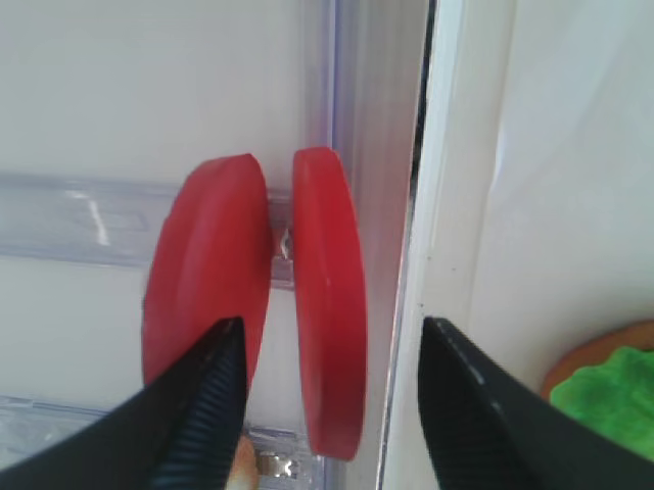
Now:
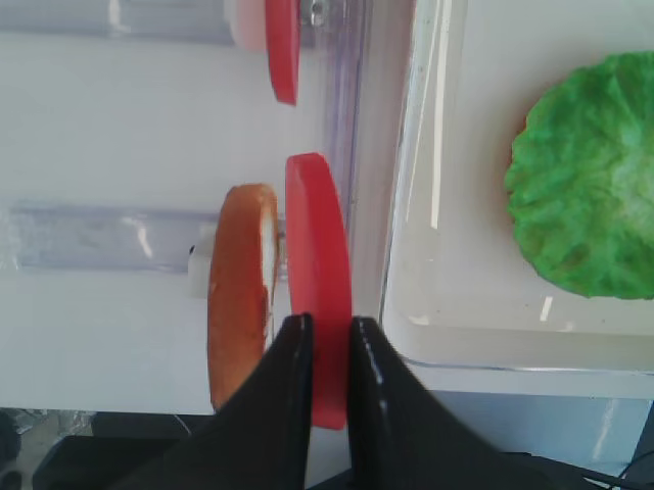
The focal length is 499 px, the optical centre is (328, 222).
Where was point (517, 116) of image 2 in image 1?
[545, 363]
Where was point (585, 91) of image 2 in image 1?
[630, 377]
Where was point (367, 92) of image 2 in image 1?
hidden
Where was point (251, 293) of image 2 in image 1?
moved
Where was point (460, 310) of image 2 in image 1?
out of view
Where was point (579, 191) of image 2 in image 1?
hidden
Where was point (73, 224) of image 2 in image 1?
[52, 419]
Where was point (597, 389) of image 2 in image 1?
out of view
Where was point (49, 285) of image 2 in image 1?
hidden
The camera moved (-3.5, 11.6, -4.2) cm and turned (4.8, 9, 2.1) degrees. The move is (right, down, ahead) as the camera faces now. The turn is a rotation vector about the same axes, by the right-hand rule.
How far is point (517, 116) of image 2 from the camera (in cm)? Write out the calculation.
In image 1: (545, 363)
Lens distortion: small
Without the rotation = (545, 363) rotated by (-4.8, -9, -2.1) degrees = (467, 394)
Disparity in y = 394 − 116 = 278 px
Pixels from centre = 394 − 222 = 172 px
Depth = (focal length × move down − pixels from centre × move ahead) / disparity = (499 × 11.6 − 172 × (-4.2)) / 278 = (5788.4 − (-722.4)) / 278 = 6510.8 / 278 = 23.4 cm
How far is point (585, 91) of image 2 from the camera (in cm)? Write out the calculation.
In image 1: (630, 377)
Lens distortion: small
Without the rotation = (630, 377) rotated by (-4.8, -9, -2.1) degrees = (544, 401)
Disparity in y = 401 − 91 = 310 px
Pixels from centre = 401 − 222 = 179 px
Depth = (focal length × move down − pixels from centre × move ahead) / disparity = (499 × 11.6 − 179 × (-4.2)) / 310 = (5788.4 − (-751.8)) / 310 = 6540.2 / 310 = 21.1 cm
